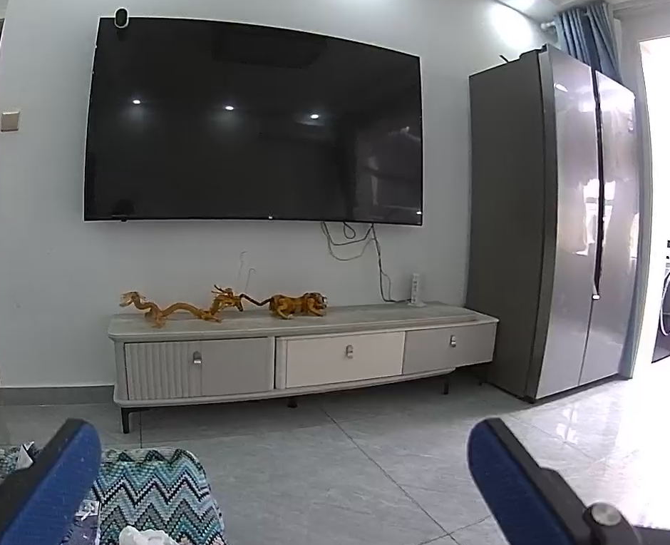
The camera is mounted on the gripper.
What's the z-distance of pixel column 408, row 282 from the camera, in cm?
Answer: Close to 225.2 cm.
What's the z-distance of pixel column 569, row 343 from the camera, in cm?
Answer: Close to 197.4 cm.
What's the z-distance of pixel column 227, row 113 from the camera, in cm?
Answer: Close to 170.7 cm.
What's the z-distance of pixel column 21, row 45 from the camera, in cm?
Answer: Close to 135.1 cm.
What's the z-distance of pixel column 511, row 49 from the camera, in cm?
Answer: Close to 240.3 cm.
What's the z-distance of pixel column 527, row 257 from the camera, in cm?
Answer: Close to 199.9 cm.
